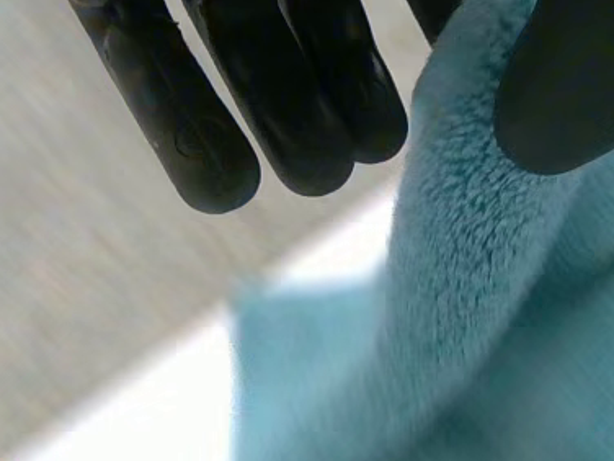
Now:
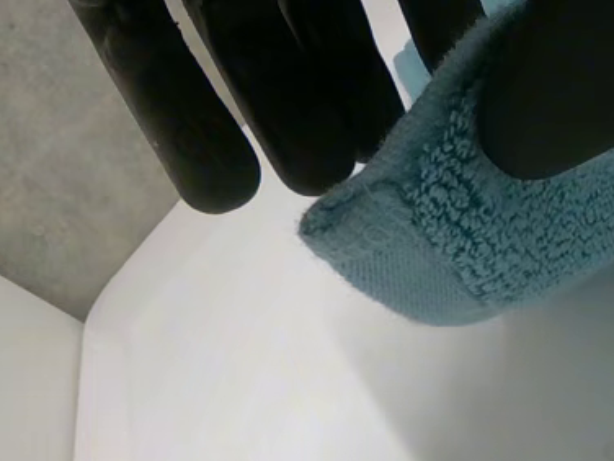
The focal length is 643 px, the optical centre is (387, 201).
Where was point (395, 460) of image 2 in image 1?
out of view
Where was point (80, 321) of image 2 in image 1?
out of view
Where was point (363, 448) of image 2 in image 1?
out of view
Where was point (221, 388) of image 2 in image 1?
out of view
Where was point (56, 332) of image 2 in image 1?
out of view
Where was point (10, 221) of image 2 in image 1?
out of view
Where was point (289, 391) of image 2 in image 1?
out of view
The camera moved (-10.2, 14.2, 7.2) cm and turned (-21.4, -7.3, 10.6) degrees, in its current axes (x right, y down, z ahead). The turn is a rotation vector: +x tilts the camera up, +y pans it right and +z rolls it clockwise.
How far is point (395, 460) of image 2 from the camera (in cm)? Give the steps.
In image 1: out of view, so can't triangulate
Depth ≈ 23.3 cm
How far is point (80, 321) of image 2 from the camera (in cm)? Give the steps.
In image 1: out of view, so can't triangulate
Depth ≈ 67.1 cm
